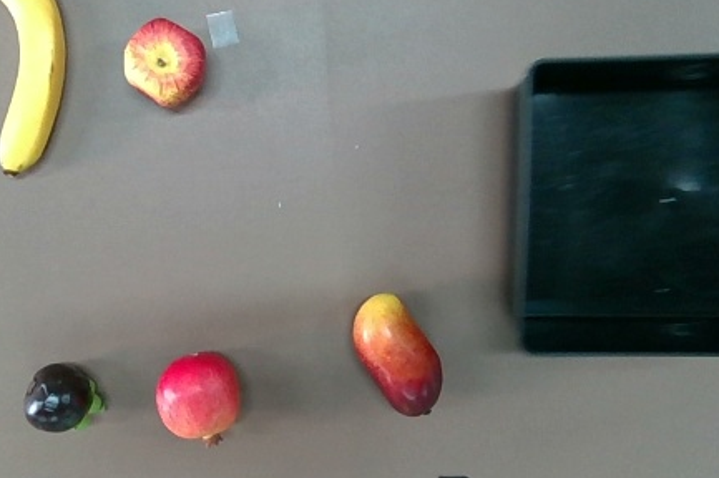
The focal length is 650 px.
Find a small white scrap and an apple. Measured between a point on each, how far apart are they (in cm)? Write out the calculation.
Small white scrap: at (221, 29), depth ≈ 58.1 cm
Apple: at (166, 63), depth ≈ 53.3 cm
Gap in the image plane ≈ 6.1 cm
Depth gap = 58.1 - 53.3 = 4.8 cm
Distance = sqrt(gap in the image plane^2 + depth gap^2) = sqrt(6.1^2 + 4.8^2) = 7.8 cm
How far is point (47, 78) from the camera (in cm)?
55.8
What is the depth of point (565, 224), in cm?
61.5
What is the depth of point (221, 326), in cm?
62.6
